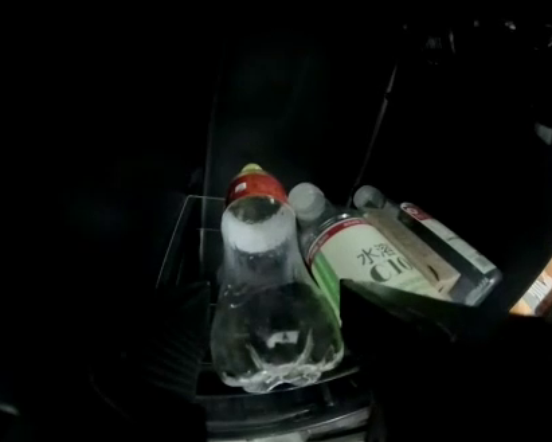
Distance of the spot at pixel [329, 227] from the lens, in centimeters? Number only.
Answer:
15.9
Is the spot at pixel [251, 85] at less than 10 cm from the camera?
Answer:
no
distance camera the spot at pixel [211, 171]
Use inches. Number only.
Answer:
11.8
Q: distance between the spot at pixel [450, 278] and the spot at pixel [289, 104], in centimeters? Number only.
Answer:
28.1
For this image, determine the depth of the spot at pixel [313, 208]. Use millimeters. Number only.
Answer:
223
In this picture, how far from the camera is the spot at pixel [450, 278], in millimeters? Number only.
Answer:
134
